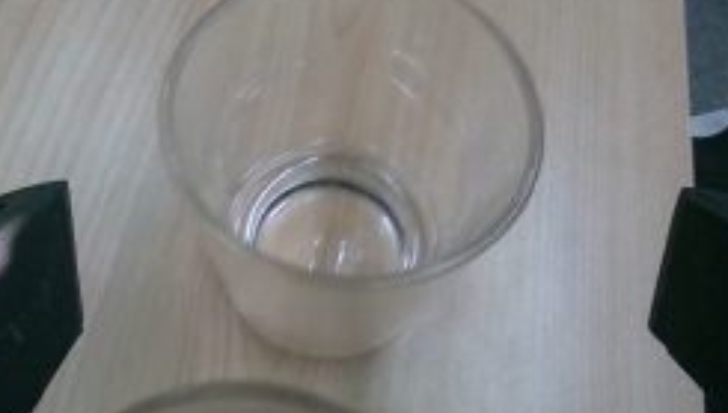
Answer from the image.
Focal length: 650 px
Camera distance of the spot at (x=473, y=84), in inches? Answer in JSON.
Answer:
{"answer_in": 5.8}
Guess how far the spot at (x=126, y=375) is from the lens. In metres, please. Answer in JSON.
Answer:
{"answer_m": 0.180}
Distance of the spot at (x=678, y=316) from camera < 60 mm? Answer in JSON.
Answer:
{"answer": false}
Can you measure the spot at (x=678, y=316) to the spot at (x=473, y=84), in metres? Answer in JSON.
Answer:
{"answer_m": 0.070}
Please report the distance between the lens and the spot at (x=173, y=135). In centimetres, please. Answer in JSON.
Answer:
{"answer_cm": 11.9}
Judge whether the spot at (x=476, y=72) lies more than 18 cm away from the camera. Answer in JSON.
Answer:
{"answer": false}
